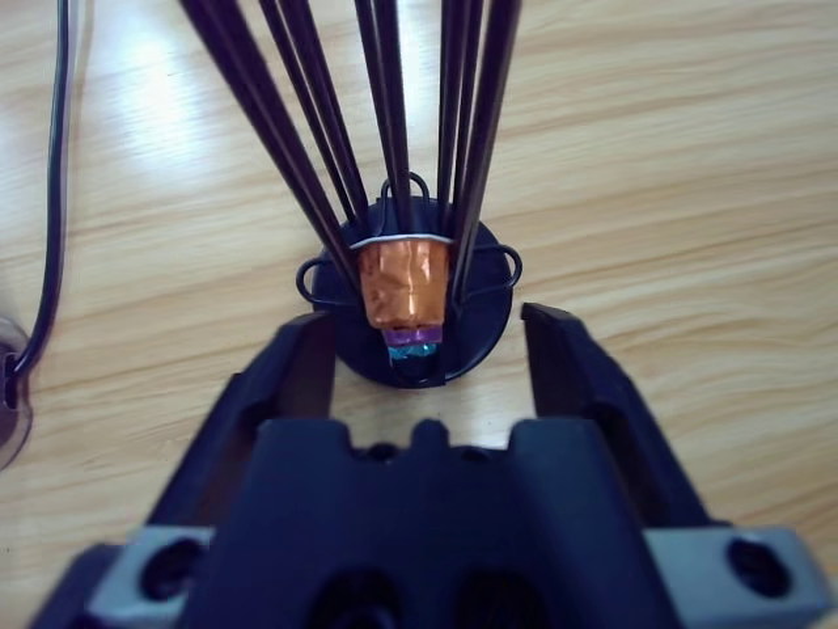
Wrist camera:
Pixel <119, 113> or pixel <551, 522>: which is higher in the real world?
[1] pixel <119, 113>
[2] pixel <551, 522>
2
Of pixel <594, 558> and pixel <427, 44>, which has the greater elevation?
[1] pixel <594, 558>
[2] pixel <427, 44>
1
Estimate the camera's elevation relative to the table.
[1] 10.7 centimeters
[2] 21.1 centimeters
2
